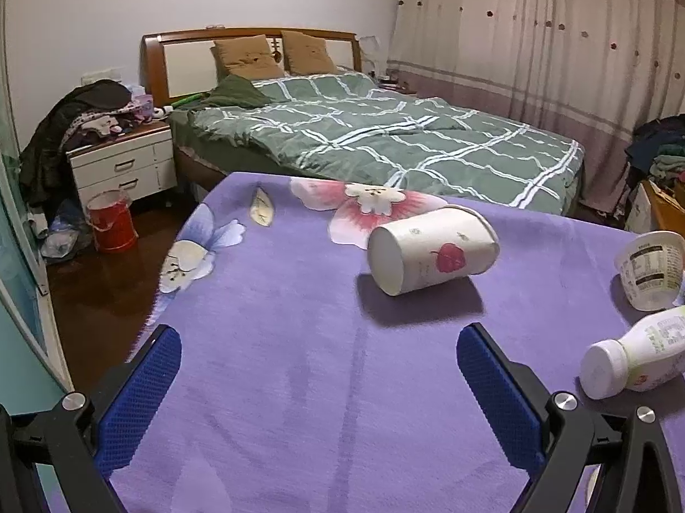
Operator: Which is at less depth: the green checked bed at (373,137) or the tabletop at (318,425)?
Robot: the tabletop
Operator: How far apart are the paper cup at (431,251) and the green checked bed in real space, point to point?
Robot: approx. 104.7 cm
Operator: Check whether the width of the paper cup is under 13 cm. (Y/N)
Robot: Y
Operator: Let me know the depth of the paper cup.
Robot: approx. 22.8 cm
